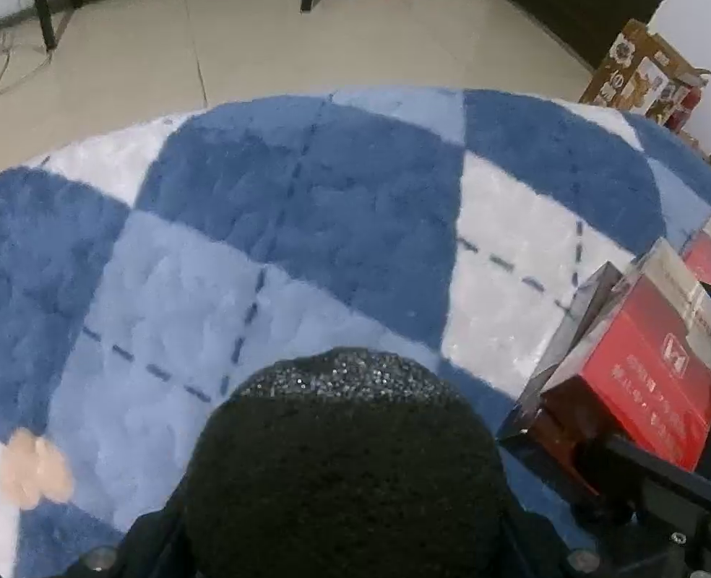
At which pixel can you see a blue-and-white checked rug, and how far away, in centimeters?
(317,223), 15.7 centimeters

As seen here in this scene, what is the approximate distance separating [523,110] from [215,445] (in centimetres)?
21.8

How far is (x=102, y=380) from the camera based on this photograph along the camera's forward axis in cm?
11.9

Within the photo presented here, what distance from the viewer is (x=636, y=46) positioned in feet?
2.790

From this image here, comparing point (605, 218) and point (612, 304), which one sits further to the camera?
point (605, 218)

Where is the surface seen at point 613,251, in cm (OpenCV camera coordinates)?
(11.4, -2.1, 17.4)

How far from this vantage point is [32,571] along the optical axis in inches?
3.43

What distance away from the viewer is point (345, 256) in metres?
0.152

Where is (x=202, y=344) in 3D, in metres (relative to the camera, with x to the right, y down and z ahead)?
(-0.047, 0.016, 0.130)

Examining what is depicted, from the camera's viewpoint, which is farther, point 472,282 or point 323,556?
point 472,282

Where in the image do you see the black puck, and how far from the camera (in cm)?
[345, 504], 7.6 cm

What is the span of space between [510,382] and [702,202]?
7.94 inches

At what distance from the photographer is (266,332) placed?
136 mm

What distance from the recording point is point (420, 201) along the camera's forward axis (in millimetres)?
167

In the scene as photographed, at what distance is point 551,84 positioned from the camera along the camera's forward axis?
1.310m

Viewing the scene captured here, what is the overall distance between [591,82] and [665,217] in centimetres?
112.7

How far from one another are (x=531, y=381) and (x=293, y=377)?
3.58 inches

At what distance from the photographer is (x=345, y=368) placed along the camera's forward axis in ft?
0.295

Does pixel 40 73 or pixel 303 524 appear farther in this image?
pixel 40 73
